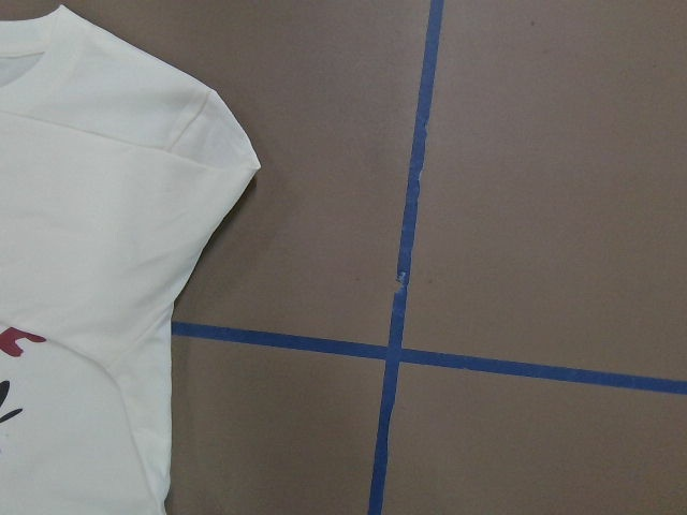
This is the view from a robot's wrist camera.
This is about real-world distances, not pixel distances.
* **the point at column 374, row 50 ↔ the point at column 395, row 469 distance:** 31.7 centimetres
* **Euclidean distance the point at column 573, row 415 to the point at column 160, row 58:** 41.4 centimetres
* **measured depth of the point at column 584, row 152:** 38.1 centimetres
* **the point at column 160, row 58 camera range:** 38.2 centimetres
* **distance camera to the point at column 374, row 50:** 38.3 centimetres
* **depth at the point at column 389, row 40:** 38.4 centimetres
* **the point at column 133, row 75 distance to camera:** 38.0 centimetres
